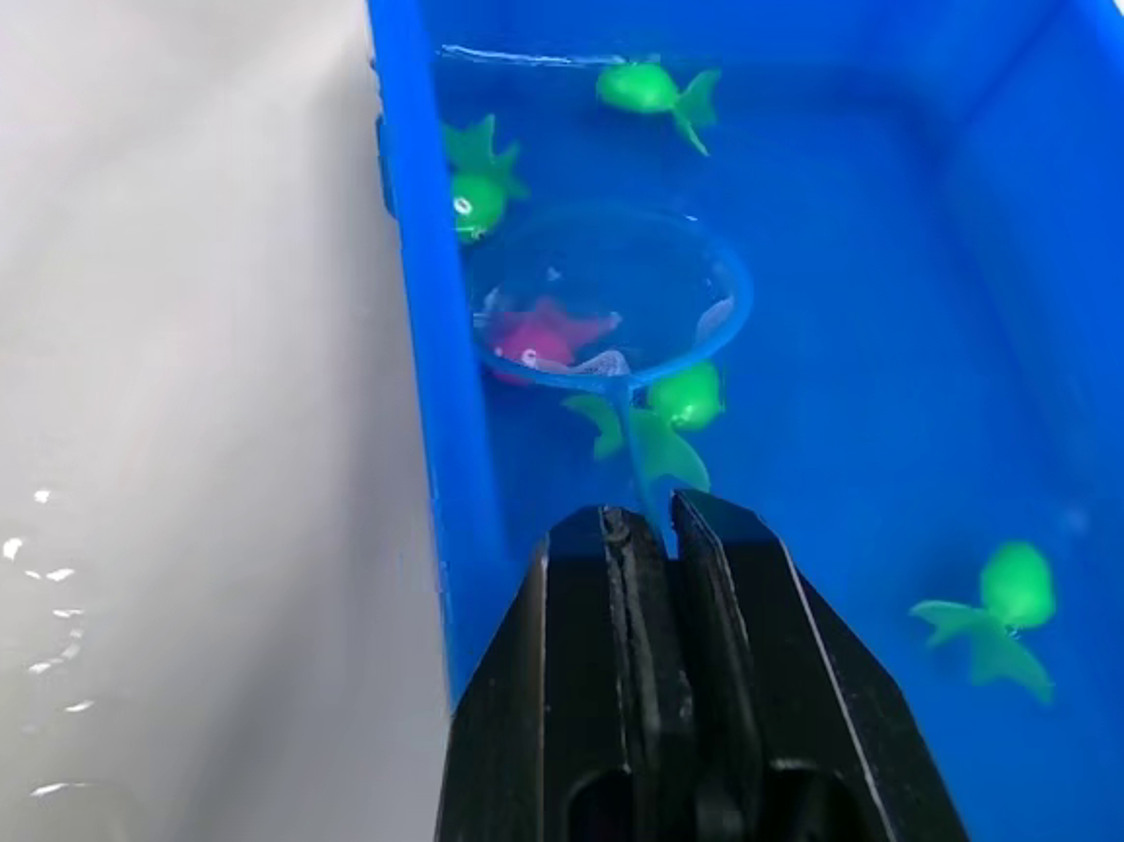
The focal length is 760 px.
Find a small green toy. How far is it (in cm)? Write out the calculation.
Location: (1015, 579)
Opposite edges: (980, 594), (1051, 696)
Size in the image = sqrt((1051 - 980)^2 + (696 - 594)^2) = 124 px
True size ≈ 2.8 cm
Depth = focal length * true size / size in the image = 760 * 2.8 / 124 = 17.2 cm
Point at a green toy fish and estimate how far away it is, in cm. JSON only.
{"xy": [686, 398], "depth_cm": 17.3}
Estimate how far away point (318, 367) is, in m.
0.200
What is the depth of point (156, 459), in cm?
18.4
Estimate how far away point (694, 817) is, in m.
0.060
